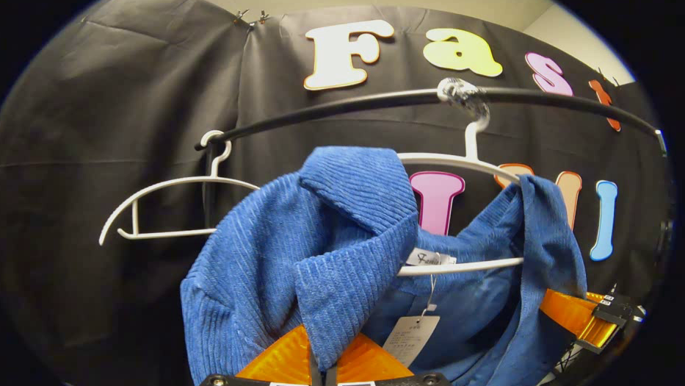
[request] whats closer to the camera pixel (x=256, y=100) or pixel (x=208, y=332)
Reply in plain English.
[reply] Closer: pixel (x=208, y=332)
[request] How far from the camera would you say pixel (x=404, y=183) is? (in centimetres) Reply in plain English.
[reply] It's 12.4cm away.
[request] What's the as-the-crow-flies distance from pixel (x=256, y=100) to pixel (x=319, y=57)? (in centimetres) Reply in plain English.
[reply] My estimate is 24.0cm.
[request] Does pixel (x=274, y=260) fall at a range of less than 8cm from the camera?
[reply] no
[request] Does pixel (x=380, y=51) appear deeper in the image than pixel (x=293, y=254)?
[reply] yes
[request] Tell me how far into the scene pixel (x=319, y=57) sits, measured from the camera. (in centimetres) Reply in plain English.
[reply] I'd say 59.1cm.
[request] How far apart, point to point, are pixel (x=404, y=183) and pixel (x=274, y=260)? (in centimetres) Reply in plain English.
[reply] About 9.0cm, straight-line.
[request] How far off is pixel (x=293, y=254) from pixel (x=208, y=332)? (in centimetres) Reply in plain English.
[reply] Around 7.8cm, point to point.
